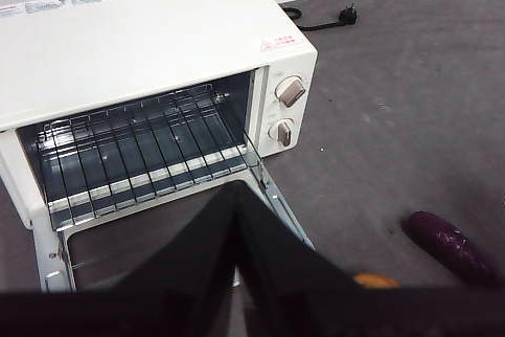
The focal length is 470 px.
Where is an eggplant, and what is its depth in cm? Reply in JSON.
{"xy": [434, 234], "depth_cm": 59.2}
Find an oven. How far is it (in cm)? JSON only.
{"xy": [130, 98], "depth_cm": 47.8}
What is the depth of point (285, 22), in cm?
57.8
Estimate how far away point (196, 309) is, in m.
0.07
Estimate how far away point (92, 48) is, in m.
0.52
